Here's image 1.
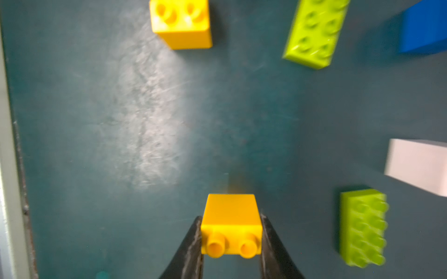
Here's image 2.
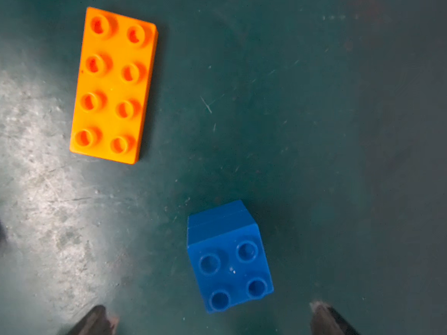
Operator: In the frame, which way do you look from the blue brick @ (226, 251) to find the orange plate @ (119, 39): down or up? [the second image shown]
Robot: up
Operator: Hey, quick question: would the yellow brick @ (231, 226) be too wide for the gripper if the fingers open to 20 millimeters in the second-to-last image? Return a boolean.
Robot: true
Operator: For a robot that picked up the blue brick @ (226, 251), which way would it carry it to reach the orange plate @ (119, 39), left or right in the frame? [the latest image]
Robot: left
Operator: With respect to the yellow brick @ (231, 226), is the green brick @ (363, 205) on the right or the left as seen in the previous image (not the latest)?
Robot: right
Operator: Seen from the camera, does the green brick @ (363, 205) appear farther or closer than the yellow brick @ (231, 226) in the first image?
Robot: farther
